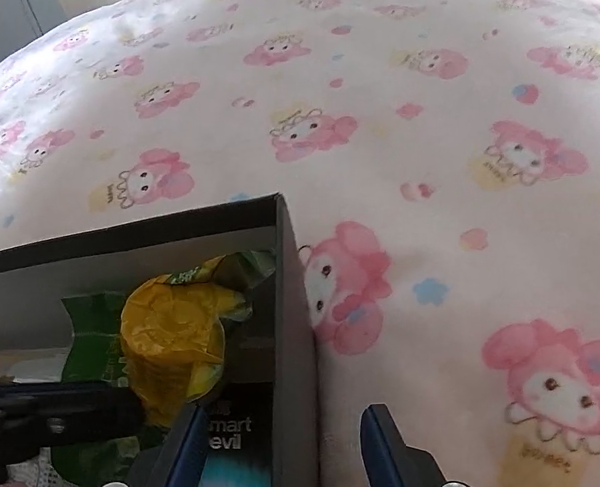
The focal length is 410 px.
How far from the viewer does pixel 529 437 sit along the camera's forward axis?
0.154 meters

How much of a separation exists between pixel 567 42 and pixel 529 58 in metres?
0.066

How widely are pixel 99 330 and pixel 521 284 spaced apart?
0.750ft

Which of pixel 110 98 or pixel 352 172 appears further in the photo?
pixel 110 98

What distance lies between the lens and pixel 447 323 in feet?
0.677

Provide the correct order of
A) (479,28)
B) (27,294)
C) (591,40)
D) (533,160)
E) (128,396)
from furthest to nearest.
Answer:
(479,28) → (591,40) → (533,160) → (27,294) → (128,396)

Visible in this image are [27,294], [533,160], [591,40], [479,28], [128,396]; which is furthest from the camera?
[479,28]

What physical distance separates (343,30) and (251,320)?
49.8 cm

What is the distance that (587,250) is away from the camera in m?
0.208

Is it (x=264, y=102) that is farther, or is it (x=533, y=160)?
(x=264, y=102)

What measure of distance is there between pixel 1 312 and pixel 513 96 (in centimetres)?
44.2

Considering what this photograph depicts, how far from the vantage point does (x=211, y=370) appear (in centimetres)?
14.2

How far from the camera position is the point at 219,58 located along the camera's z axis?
0.507m

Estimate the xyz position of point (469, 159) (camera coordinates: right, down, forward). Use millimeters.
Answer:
(130, -68, 296)

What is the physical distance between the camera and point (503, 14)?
1.467ft

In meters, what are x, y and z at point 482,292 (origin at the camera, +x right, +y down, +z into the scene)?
(0.103, 0.025, 0.215)

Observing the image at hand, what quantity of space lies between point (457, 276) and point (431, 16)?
1.530 feet

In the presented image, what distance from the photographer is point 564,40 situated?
357mm

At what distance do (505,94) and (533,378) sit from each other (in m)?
0.278

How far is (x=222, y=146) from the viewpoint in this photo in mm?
360

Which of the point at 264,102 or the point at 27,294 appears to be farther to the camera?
the point at 264,102

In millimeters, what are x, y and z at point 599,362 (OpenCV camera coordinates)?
(155, 54, 164)

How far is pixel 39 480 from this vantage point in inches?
6.05
